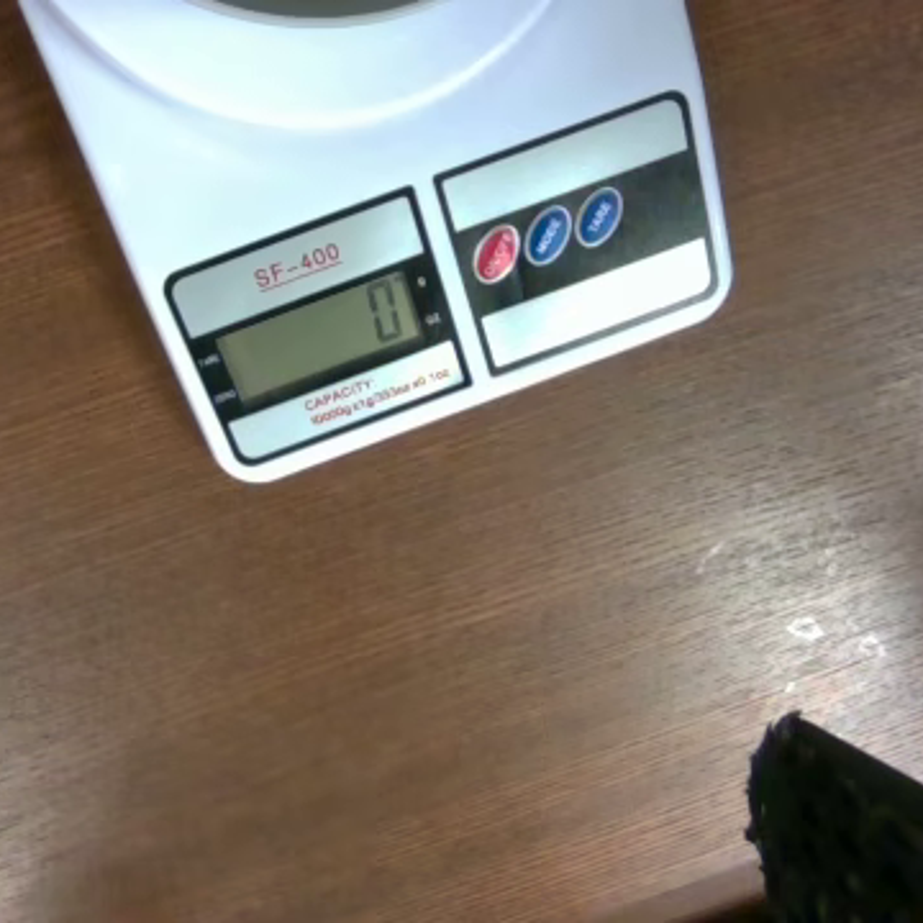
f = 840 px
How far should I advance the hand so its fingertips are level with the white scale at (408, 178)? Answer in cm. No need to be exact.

15 cm

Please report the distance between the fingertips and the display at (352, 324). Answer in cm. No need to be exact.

14 cm

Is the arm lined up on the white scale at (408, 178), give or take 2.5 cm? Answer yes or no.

No

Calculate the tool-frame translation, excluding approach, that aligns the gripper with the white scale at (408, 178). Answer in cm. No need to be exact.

1 cm to the right, 4 cm up

